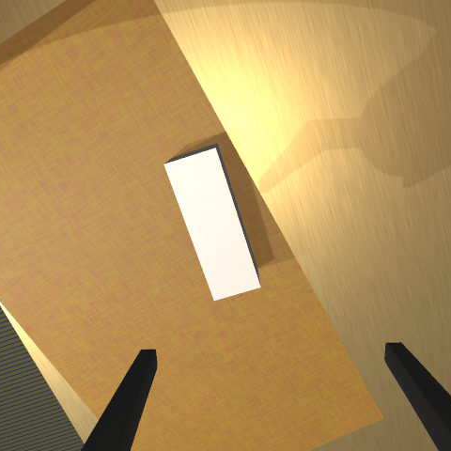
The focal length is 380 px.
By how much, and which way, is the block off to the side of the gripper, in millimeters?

left: 29

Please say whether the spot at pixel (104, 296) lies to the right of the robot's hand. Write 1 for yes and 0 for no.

0

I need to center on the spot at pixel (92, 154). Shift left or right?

left

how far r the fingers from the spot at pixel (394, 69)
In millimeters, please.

210

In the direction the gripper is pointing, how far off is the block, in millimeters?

110

